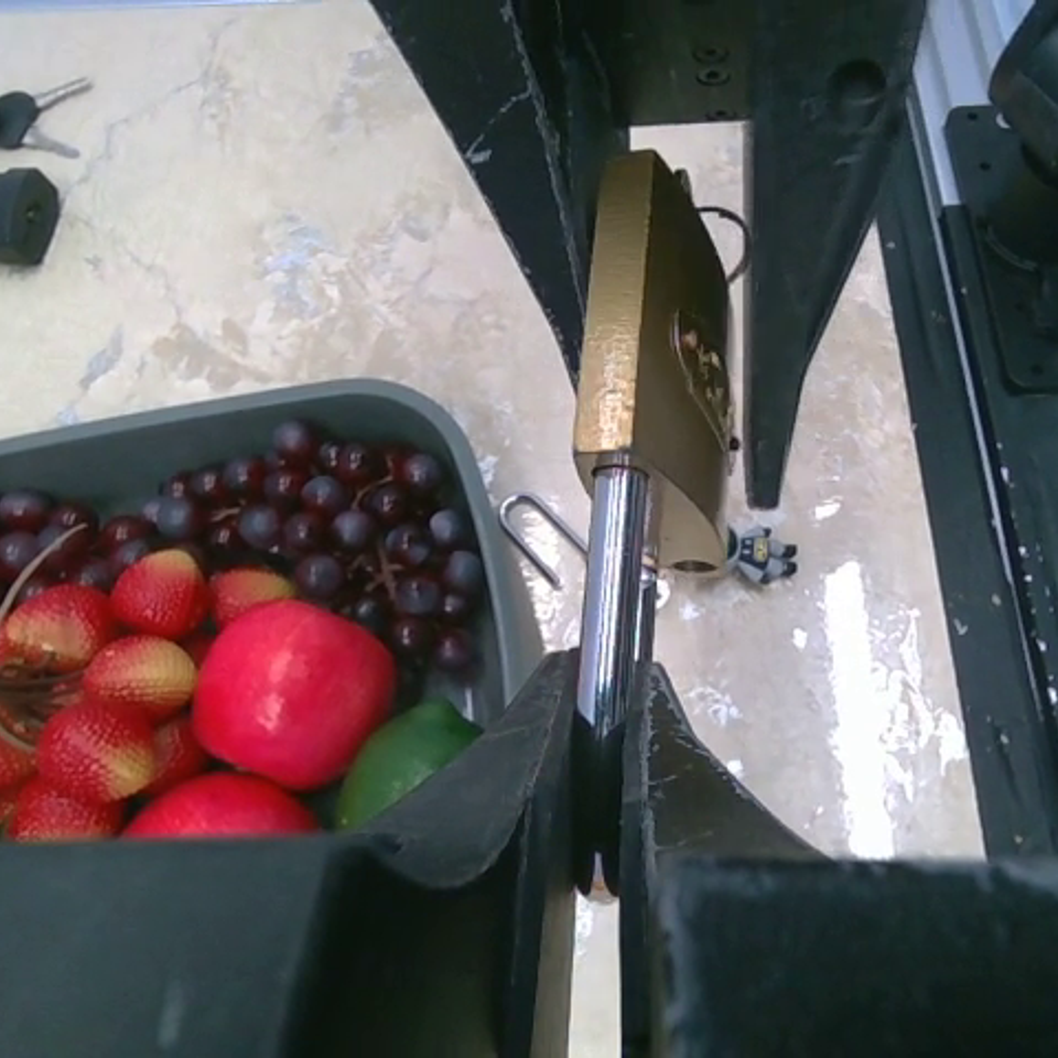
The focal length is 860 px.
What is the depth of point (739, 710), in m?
0.397
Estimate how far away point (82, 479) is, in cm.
40.4
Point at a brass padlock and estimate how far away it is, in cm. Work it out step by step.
Location: (655, 395)
Edge pixels: (652, 153), (652, 547)
Apparent span = 547 - 153 = 394 px
Physical span ≈ 6.1 cm
Depth = focal length · physical span / apparent span = 860 · 6.1 / 394 = 13.3 cm
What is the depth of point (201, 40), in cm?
56.8
